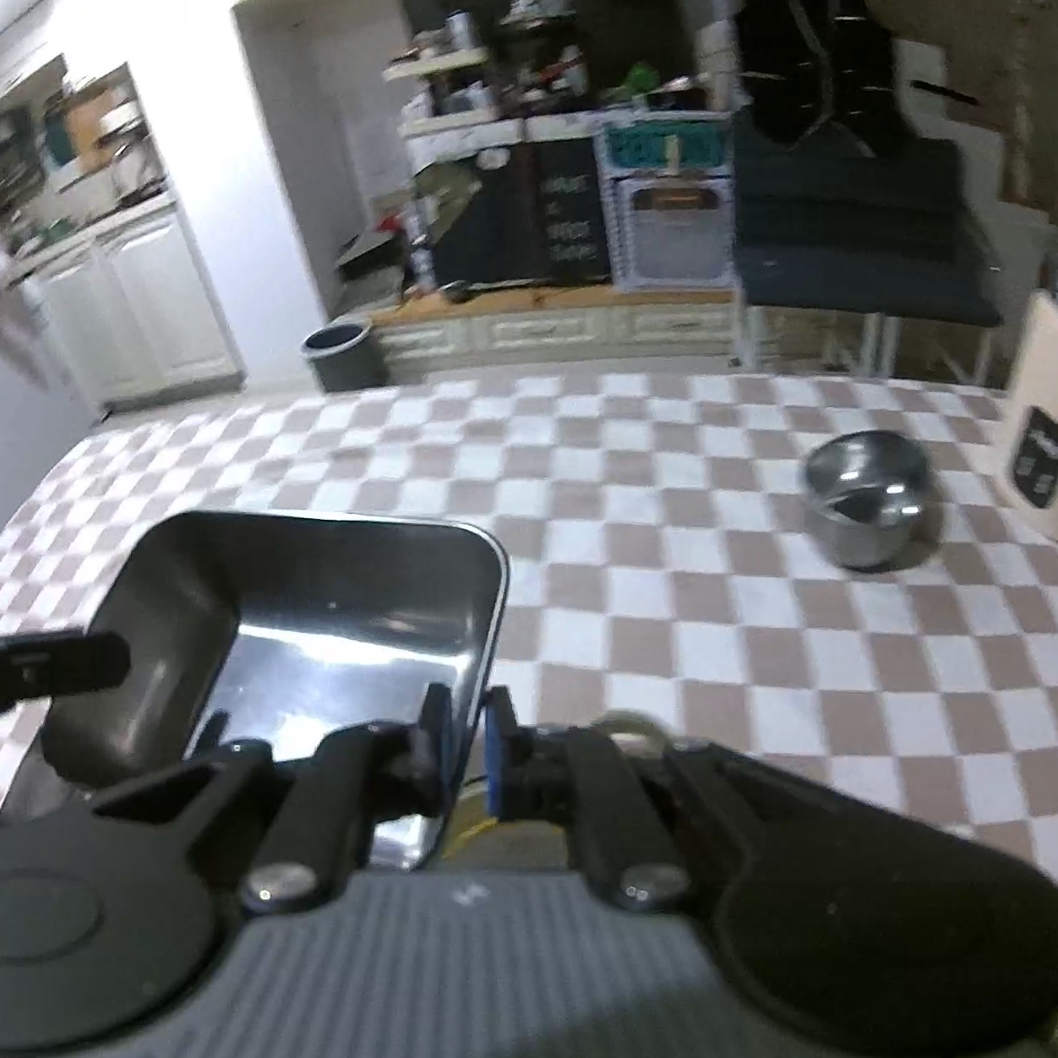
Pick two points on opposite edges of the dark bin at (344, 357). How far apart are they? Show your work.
Actual size ≈ 23.0 cm
Edge pixels: (314, 370), (378, 347)
Apparent size = √((378 − 314)² + (370 − 347)²) = 68 px
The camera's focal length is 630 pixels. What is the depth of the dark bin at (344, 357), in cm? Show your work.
Depth = focal length × actual size ÷ apparent size = 630 × 23.0 ÷ 68 = 213.1 cm
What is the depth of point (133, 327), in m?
2.266
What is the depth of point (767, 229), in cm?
153.2
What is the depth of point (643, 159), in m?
1.550
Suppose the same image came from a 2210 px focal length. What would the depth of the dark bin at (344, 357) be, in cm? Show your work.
Depth = focal length × actual size ÷ apparent size = 2210 × 23.0 ÷ 68 = 747.5 cm
